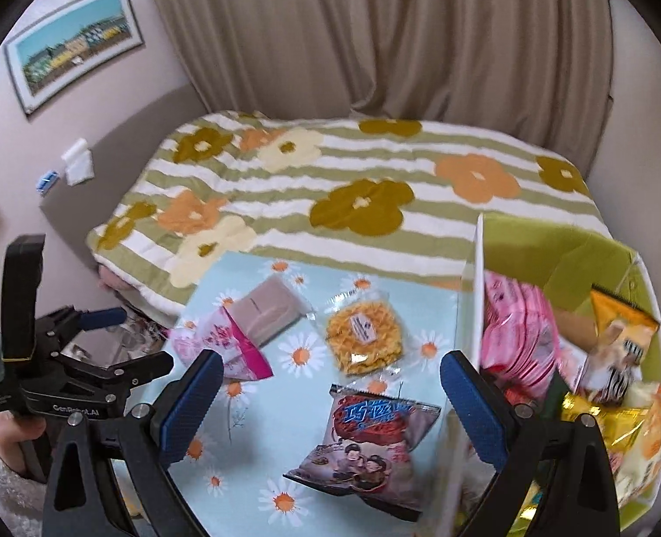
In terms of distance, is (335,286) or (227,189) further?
(227,189)

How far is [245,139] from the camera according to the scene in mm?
1081

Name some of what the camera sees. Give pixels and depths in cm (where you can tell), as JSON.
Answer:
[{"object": "pink-and-white packet", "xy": [224, 343], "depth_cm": 26.6}, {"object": "lime-green box", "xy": [561, 256]}, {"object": "taupe packet", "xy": [268, 312], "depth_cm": 30.5}, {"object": "green-striped flower blanket", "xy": [364, 181], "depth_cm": 75.4}, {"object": "curtain", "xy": [395, 46]}, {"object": "red-and-blue packet", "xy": [369, 444], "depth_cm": 16.6}]

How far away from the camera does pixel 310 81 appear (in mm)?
1073

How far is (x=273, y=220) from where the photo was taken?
2.337ft

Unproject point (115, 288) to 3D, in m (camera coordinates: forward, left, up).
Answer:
(0.713, 0.752, -0.064)

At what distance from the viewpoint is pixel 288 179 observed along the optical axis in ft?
2.740

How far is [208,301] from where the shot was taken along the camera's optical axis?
0.360m

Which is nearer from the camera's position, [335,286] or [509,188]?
[335,286]

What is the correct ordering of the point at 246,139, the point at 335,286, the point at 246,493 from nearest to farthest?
the point at 246,493 → the point at 335,286 → the point at 246,139

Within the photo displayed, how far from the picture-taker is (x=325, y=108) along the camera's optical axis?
1183 mm

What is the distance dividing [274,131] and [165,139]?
0.571 m

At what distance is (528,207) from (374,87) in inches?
31.45

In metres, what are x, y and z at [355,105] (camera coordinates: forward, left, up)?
(1.106, -0.120, 0.779)

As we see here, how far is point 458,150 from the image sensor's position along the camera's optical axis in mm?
783

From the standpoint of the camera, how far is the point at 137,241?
2.270 ft

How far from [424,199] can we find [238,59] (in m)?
1.244

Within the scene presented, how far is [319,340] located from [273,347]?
5.6 centimetres
